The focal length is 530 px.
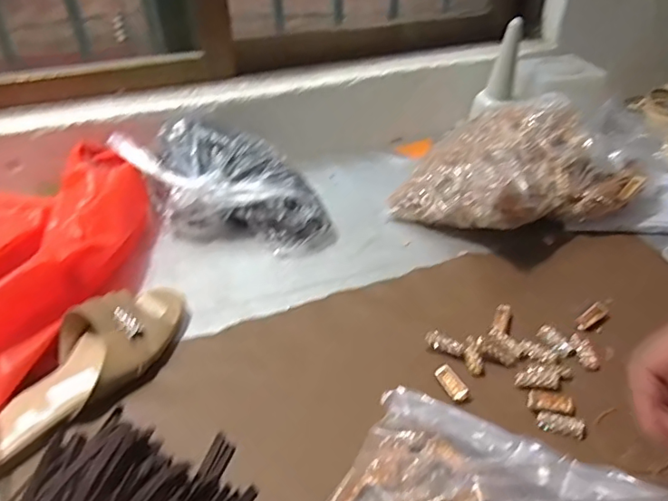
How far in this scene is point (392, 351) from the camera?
21.15 inches

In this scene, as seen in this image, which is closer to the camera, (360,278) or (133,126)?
(360,278)

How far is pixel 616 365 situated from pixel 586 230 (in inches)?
9.18

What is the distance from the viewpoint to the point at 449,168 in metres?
0.650

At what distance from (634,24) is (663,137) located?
0.396 metres

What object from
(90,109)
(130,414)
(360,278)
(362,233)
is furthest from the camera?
(90,109)

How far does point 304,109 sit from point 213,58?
15.0 centimetres

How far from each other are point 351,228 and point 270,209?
0.110 m

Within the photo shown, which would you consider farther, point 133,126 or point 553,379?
point 133,126

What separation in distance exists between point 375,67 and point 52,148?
1.628ft

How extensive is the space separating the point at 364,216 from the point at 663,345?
17.11 inches

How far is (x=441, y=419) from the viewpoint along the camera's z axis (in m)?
0.440

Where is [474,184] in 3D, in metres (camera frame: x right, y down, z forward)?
(0.163, -0.077, 0.621)

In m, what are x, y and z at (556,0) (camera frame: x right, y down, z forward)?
(0.366, -0.410, 0.885)

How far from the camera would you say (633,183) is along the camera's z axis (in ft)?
2.178

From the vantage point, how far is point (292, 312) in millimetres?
569

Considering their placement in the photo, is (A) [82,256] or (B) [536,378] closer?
(B) [536,378]

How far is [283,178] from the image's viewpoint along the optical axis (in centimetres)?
67.3

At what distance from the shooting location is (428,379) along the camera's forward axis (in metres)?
0.498

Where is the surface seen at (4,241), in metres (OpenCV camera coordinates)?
(-0.374, -0.010, 0.603)

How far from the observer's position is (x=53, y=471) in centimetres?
37.9

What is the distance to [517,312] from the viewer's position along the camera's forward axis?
1.904 feet

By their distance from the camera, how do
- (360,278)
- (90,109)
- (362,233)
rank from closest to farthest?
(360,278) < (362,233) < (90,109)
